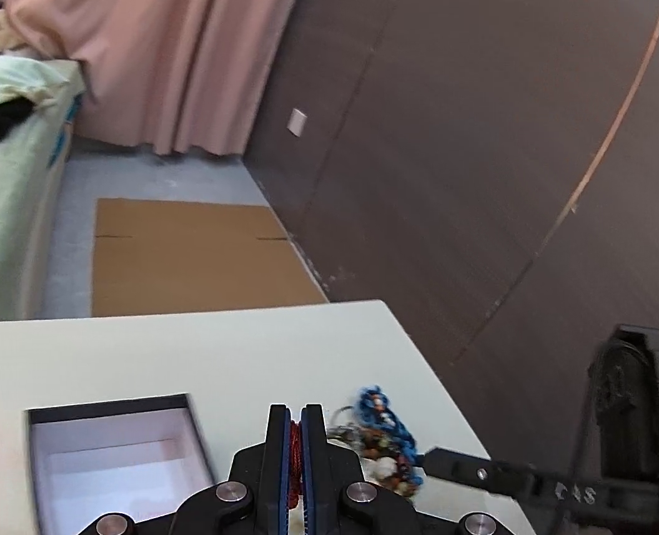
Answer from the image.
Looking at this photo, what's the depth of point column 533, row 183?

Point column 533, row 183 sits about 64.2 cm away.

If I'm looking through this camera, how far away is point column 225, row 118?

Looks like 154.4 cm.

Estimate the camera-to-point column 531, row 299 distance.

64.2 cm or so.

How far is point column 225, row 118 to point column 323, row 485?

That's roughly 168.6 cm.

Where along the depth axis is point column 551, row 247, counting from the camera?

About 61.2 cm from the camera.

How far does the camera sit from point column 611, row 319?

Its depth is about 50.7 cm.

